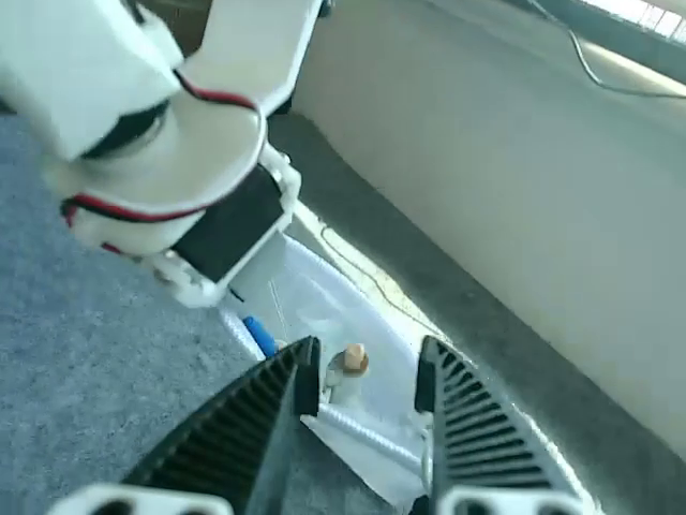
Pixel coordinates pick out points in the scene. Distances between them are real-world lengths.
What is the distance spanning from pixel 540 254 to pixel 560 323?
2.88 inches

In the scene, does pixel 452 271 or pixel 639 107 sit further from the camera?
pixel 452 271

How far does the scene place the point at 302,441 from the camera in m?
0.339

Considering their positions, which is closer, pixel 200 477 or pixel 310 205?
pixel 200 477

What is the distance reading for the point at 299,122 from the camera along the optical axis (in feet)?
2.457

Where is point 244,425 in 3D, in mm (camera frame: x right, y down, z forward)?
(-21, 32, 93)

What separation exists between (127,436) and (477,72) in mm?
458

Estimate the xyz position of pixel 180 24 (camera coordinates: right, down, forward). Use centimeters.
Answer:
(-22.5, -30.2, 62.6)

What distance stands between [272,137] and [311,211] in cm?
17.5

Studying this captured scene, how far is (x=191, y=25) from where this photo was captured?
0.634 metres

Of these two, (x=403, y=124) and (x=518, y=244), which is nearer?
(x=518, y=244)

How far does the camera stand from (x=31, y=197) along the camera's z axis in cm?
44.7

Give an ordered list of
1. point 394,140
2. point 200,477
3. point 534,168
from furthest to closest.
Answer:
point 394,140, point 534,168, point 200,477

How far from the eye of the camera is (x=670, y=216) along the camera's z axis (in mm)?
401

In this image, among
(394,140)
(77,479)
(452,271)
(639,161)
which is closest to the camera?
(77,479)

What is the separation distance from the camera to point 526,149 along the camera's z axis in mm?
485

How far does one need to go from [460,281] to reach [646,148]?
0.737 ft

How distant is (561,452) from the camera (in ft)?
1.319

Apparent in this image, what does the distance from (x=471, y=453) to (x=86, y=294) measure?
0.376 m

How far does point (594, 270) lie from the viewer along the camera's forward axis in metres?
0.460

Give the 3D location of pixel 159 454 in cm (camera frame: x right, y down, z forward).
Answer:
(-3.3, 3.3, 8.3)

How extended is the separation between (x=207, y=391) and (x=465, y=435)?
294 mm

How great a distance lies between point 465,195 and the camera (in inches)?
21.82
